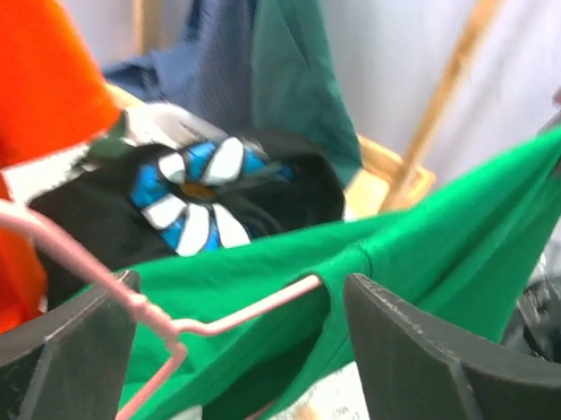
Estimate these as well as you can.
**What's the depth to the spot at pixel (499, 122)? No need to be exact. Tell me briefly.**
69 centimeters or so.

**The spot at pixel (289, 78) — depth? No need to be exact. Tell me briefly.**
Its depth is about 50 centimeters.

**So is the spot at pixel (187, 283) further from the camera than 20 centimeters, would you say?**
Yep

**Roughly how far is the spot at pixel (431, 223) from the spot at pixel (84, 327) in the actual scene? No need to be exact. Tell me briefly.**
The distance is about 14 centimeters.

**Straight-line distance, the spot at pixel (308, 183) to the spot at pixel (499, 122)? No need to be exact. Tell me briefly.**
That's roughly 38 centimeters.

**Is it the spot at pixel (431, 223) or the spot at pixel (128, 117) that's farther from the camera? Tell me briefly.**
The more distant is the spot at pixel (128, 117).

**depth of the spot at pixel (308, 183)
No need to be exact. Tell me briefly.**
Maybe 48 centimeters.

